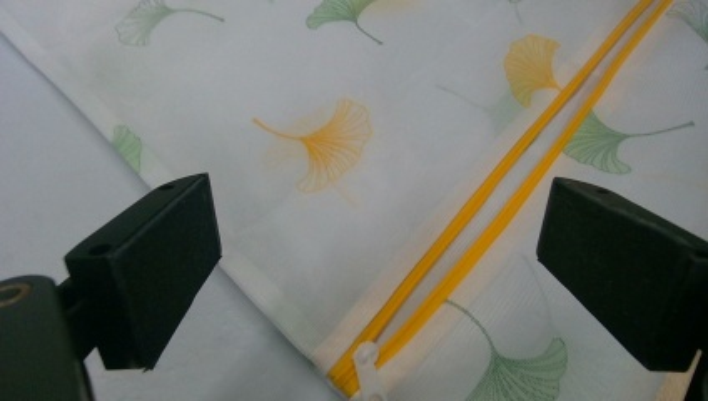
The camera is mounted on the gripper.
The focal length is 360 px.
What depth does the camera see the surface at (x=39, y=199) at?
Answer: 16.8 cm.
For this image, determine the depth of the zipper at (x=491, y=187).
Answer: 17.8 cm.
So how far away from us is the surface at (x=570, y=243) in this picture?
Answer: 8.4 cm.
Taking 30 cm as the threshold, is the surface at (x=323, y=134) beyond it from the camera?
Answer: No.
